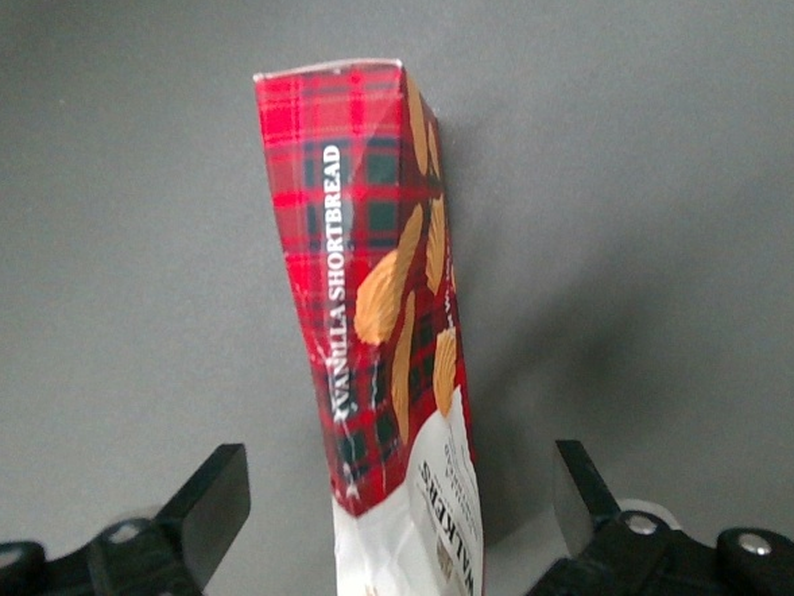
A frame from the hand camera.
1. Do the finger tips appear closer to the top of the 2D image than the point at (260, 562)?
yes
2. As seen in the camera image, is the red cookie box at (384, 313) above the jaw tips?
yes
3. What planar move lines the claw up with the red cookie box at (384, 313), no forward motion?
2mm left, 45mm up
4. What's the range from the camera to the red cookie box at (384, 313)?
146mm
